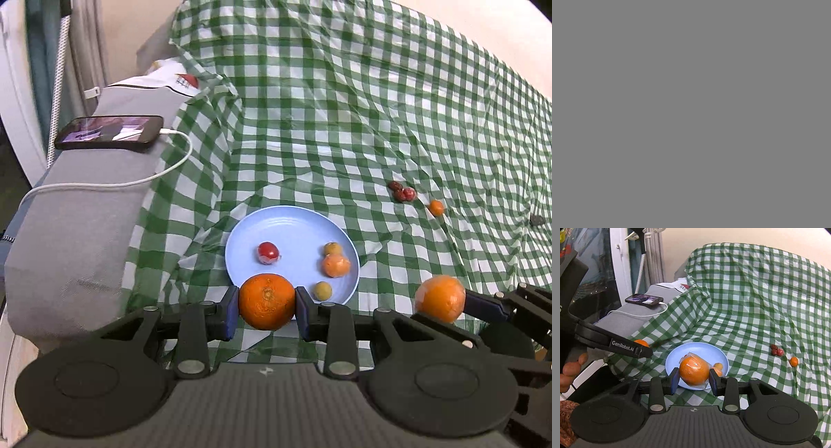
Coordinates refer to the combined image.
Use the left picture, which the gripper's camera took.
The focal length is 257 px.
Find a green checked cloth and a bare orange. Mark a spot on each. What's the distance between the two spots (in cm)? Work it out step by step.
Green checked cloth: pixel (379, 103), depth ≈ 59.1 cm
Bare orange: pixel (267, 301), depth ≈ 13.1 cm
Difference in the image plane ≈ 48.7 cm
Depth difference = 59.1 − 13.1 = 46.0 cm
Distance = √(difference in the image plane² + depth difference²) = √(48.7² + 46.0²) = 67.0 cm
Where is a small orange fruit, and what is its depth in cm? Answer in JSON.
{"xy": [436, 207], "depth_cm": 48.3}
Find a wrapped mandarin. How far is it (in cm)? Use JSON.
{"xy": [335, 265], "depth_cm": 36.1}
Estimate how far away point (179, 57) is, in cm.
49.7
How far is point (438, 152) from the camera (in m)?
0.598
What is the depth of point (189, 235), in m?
0.293
